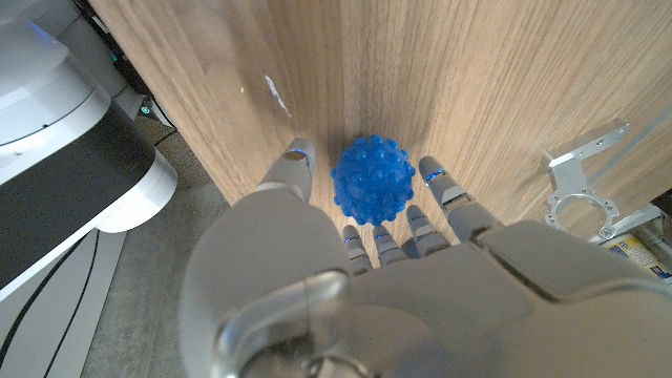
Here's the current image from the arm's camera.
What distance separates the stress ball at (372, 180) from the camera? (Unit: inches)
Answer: Its depth is about 5.8 inches.
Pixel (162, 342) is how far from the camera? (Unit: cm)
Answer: Its depth is about 90.2 centimetres.
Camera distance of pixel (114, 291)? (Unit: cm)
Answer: Approximately 102.0 centimetres.
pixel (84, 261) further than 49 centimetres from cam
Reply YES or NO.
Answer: YES
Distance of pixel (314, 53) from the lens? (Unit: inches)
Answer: Maybe 5.2 inches.
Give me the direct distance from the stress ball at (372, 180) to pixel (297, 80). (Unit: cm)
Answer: That's roughly 7.2 centimetres.
